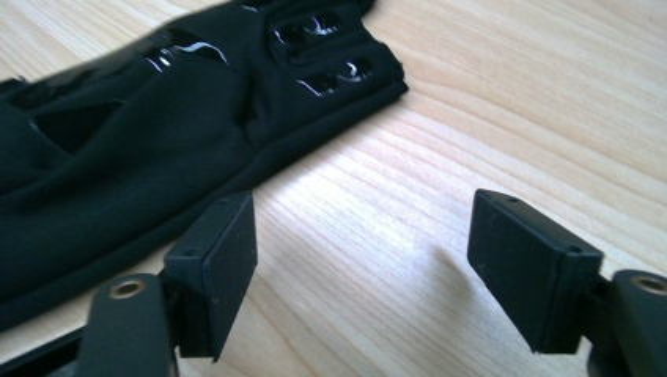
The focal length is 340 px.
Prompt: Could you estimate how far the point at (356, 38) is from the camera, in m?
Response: Roughly 0.163m.

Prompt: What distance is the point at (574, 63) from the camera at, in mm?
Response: Roughly 163mm.

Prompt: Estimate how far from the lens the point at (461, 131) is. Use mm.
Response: Roughly 142mm.

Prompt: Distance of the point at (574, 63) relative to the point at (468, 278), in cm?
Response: Roughly 12.6cm.

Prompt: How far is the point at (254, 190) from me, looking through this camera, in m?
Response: Roughly 0.126m.

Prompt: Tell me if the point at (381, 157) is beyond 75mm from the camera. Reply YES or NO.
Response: YES.

